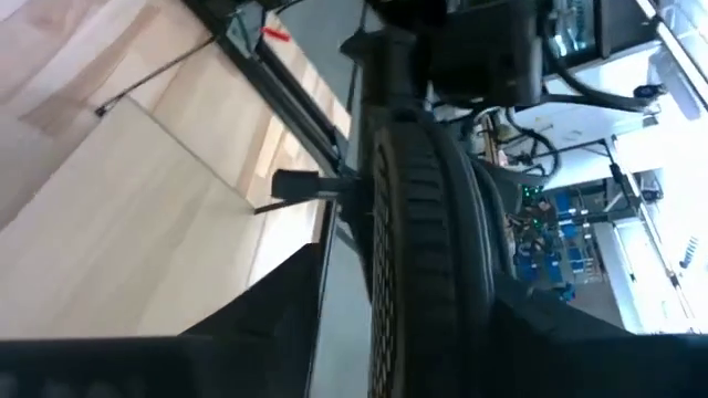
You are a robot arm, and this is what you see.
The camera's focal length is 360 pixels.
the depth at point x=675, y=254 (centimeters)? 395.2
How far back from the lens is point x=306, y=152 (centimeters)? 69.7
How far would I have to move to get from point x=288, y=351 to point x=435, y=375 in a straight line (centimeters)? 2.8
Estimate the distance between the camera and point x=435, y=375. [centimeters] 6.8
I'd like the distance from the camera to point x=628, y=310. [centimeters] 412.6
Ranking point x=42, y=40 and point x=202, y=157 by distance from the camera, which comes out farther? point x=202, y=157
Find the distance between point x=288, y=351 and the camera. [centimeters] 6.6
Could you work out the distance between point x=628, y=310 and point x=202, y=157 (centimeters)? 517.8
